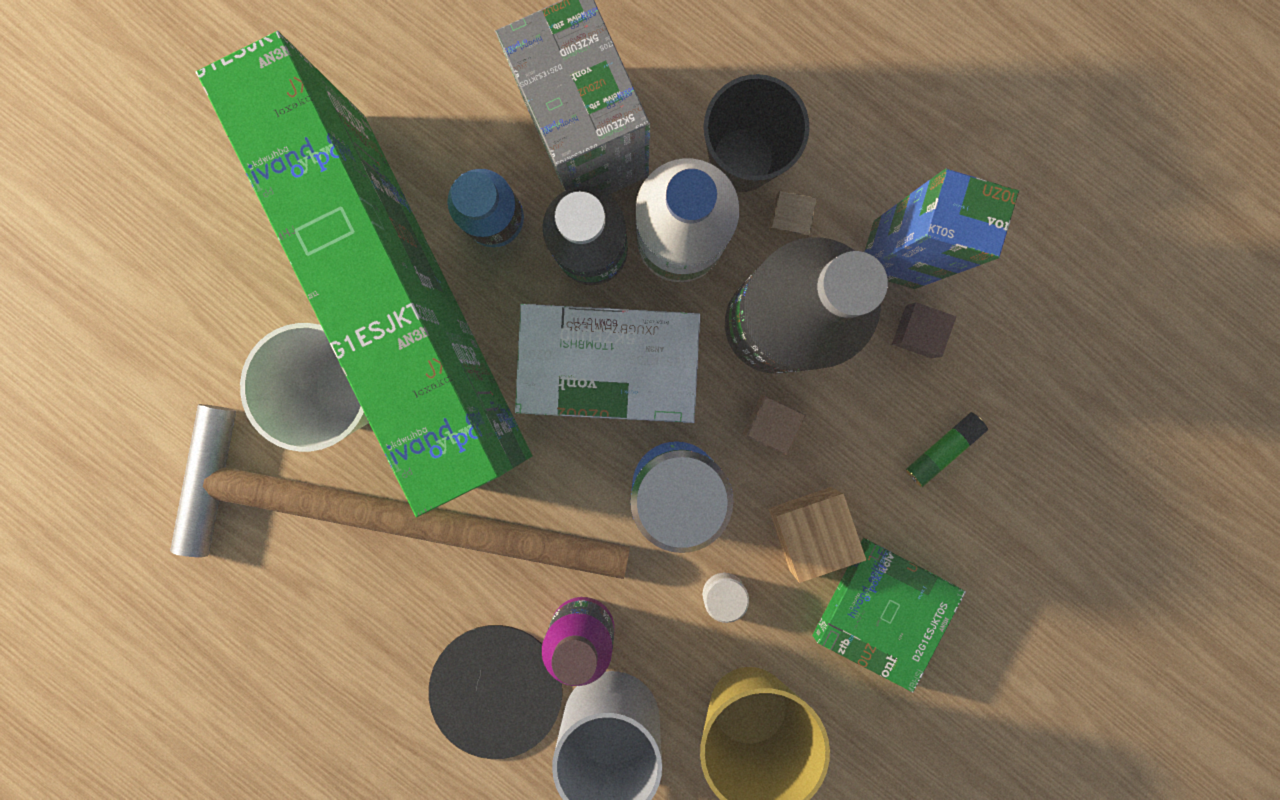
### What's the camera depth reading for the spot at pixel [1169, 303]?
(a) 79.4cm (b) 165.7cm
a

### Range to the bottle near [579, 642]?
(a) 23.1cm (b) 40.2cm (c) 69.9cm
c

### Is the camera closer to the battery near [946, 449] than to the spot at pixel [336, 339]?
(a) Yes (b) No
b

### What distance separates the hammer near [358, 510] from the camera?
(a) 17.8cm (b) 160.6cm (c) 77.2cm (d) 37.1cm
c

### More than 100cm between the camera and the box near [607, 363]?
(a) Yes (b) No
b

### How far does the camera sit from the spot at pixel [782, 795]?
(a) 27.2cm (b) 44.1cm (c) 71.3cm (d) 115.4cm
c

